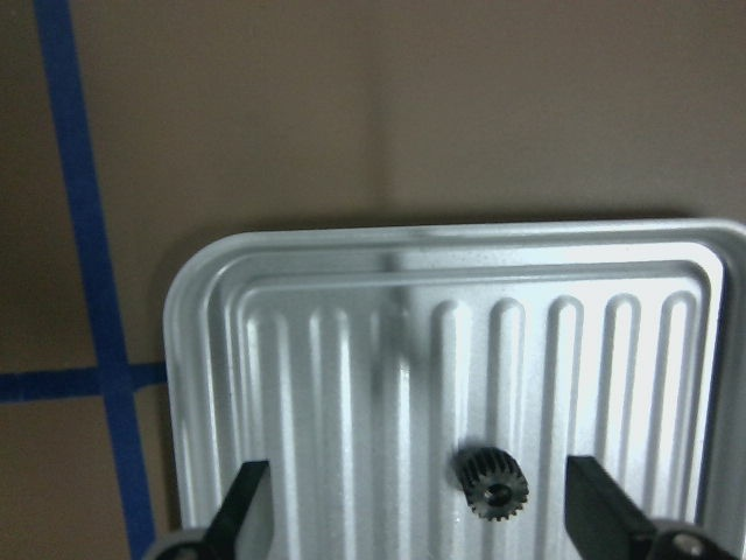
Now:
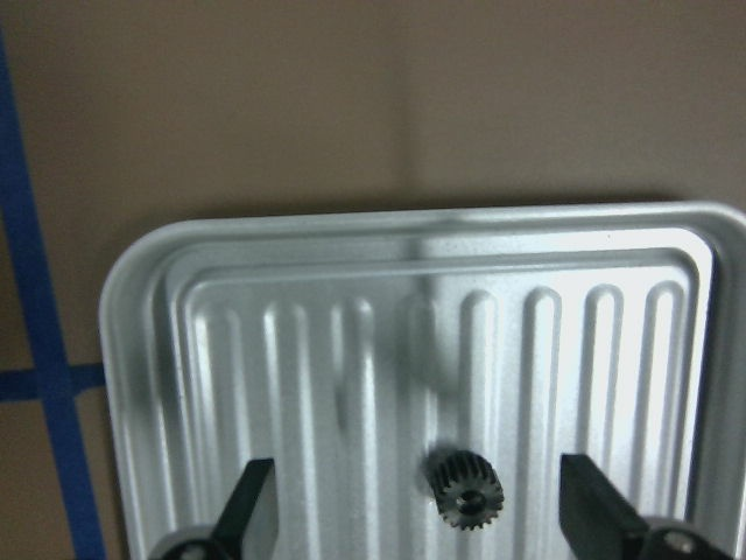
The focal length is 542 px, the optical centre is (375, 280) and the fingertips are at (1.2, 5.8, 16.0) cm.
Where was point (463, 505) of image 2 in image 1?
[490, 497]
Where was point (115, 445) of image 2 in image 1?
[174, 438]
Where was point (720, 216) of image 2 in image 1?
[731, 232]
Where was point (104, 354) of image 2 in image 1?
[166, 354]
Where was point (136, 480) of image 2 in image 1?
[191, 470]
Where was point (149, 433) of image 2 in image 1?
[202, 427]
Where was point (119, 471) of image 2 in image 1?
[176, 463]
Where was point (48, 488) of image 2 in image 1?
[106, 478]
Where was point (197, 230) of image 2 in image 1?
[254, 242]
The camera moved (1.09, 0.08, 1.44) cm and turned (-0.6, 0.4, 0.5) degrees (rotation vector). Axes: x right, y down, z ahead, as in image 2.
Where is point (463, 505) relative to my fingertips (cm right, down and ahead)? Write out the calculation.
In image 1: (490, 497)
Lens distortion: small
With the camera's turn undone = (490, 497) rotated by (0.6, -0.4, -0.5) degrees = (487, 489)
Disparity in x = 487 − 463 = 24 px
Pixels from centre = 487 − 375 = 112 px
Depth = (focal length × move right − pixels from centre × move ahead) / disparity = (542 × 1.09 − 112 × 1.44) / 24 = (590.78 − 161.28) / 24 = 429.5 / 24 = 17.9 cm
Right of the camera = (x − centre x) × depth / focal length = (463 − 375) × 17.9 / 542 = 2.9 cm
Down from the camera = (y − centre y) × depth / focal length = (505 − 280) × 17.9 / 542 = 7.4 cm
From the fingertips = (right, down, depth) − fingertips = (2.9, 7.4, 17.9) − (1.2, 5.8, 16.0) = (1.7, 1.6, 1.9) cm
Would closing now pinch that exact spot? no
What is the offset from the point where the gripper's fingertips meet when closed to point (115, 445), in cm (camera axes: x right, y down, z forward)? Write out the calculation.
In image 1: (174, 438)
Lens distortion: small
With the camera's turn undone = (174, 438) rotated by (0.6, -0.4, -0.5) degrees = (172, 434)
Disparity in x = 172 − 115 = 57 px
Pixels from centre = 172 − 375 = -203 px
Depth = (focal length × move right − pixels from centre × move ahead) / disparity = (542 × 1.09 − (-203) × 1.44) / 57 = (590.78 − (-292.32)) / 57 = 883.1 / 57 = 15.5 cm
Right of the camera = (x − centre x) × depth / focal length = (115 − 375) × 15.5 / 542 = -7.4 cm
Down from the camera = (y − centre y) × depth / focal length = (445 − 280) × 15.5 / 542 = 4.7 cm
From the fingertips = (right, down, depth) − fingertips = (-7.4, 4.7, 15.5) − (1.2, 5.8, 16.0) = (-8.6, -1.1, -0.5) cm
Would closing now pinch that exact spot? no
